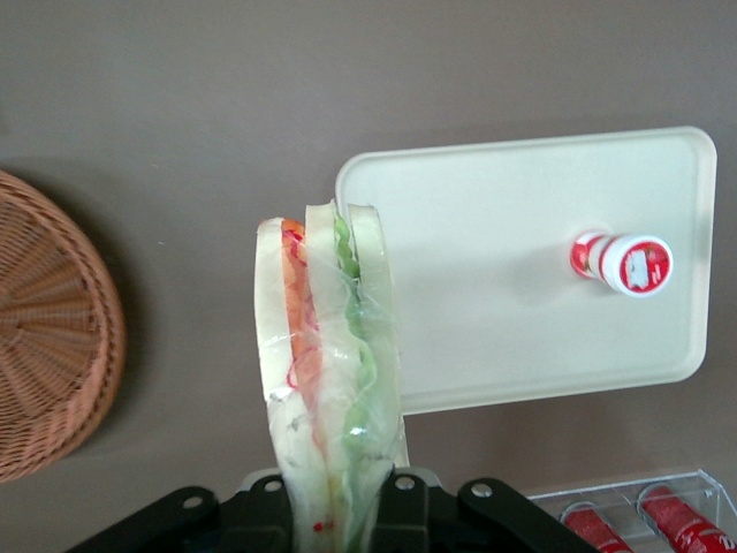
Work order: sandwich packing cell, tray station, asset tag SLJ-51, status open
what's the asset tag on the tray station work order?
The asset tag is SLJ-51.
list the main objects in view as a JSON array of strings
["wicker basket", "wrapped sandwich", "white tray", "small red and white bottle", "clear bin", "red cans", "black gripper"]
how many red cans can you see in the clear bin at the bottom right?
Two red cans are visible in the clear bin.
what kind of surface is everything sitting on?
Everything is on a plain grey-brown flat surface.
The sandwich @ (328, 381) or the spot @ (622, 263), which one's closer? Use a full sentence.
Comparing how far the spot @ (622, 263) and the sandwich @ (328, 381) are from the camera, the nearer is the sandwich.
